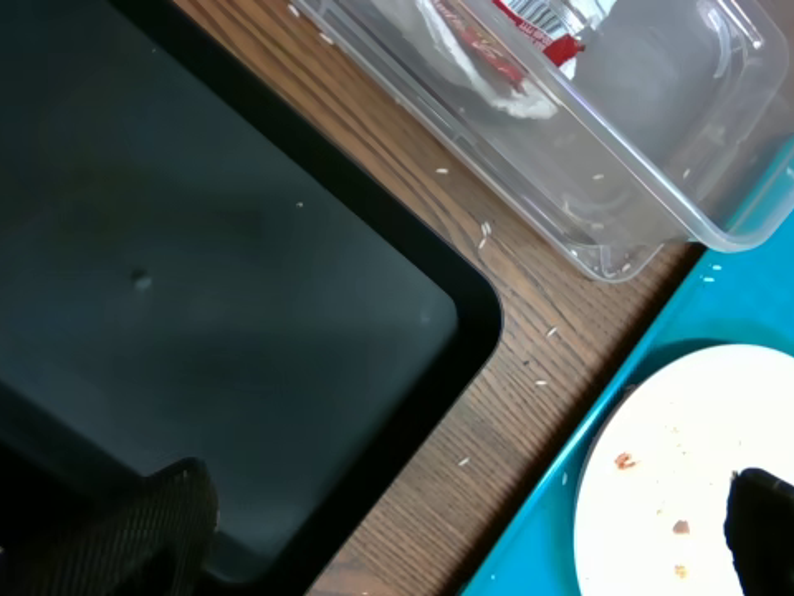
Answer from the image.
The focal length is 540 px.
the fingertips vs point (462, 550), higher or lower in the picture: higher
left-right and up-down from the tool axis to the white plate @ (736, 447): right by 15 cm, down by 14 cm
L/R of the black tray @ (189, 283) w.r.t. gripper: left
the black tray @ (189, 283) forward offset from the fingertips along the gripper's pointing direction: 14 cm
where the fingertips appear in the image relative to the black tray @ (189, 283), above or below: below
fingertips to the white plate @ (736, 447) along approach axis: 16 cm
